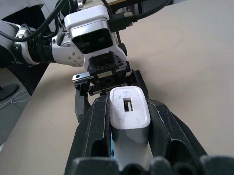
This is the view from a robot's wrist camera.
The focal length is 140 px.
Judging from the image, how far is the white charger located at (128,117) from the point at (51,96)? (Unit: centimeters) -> 24.9 cm.
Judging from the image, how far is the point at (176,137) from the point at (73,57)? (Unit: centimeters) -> 24.1 cm.
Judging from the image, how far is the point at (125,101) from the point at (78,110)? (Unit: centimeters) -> 8.3 cm.
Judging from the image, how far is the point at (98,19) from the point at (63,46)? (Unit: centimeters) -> 13.5 cm.
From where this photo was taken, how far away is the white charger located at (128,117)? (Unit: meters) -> 0.079 m.
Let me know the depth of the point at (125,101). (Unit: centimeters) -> 9.2 cm.
